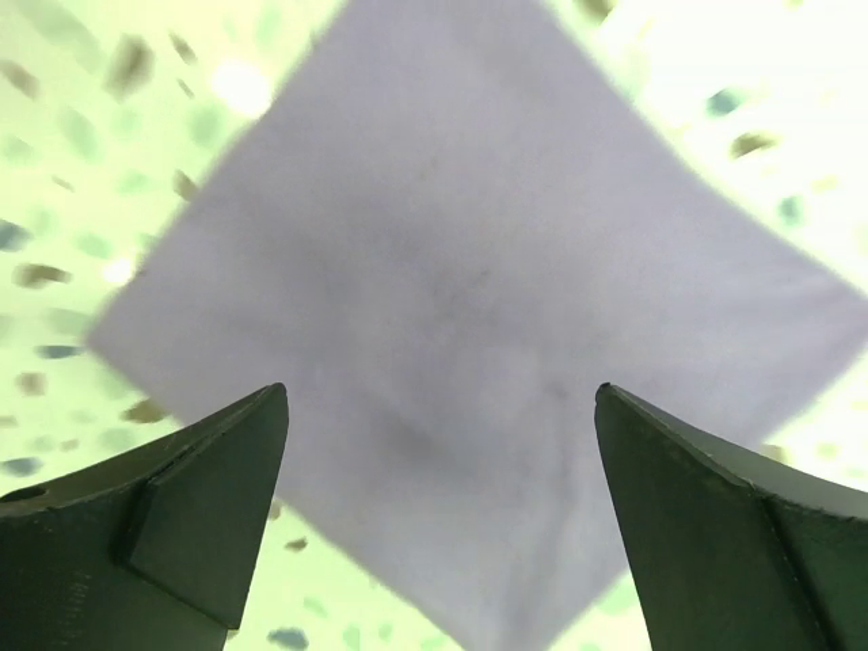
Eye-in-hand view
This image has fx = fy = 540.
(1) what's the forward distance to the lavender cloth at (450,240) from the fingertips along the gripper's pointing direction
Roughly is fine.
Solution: Around 10 cm
